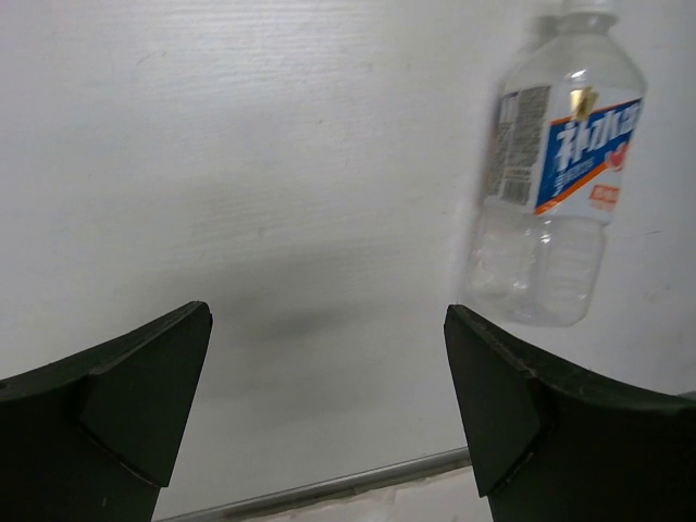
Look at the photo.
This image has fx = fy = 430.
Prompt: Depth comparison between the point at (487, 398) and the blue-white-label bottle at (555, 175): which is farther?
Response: the blue-white-label bottle at (555, 175)

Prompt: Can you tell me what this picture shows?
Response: A clear plastic bottle with a printed label lies on a pale surface, with two dark gripper fingers reaching in from the bottom corners.

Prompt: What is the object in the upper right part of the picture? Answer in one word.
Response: Bottle

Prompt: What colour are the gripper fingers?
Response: Black or very dark grey

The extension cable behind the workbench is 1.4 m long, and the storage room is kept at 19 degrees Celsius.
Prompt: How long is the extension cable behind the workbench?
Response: The extension cable behind the workbench is 1.4 m long.

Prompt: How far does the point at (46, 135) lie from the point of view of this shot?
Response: approximately 9.2 inches

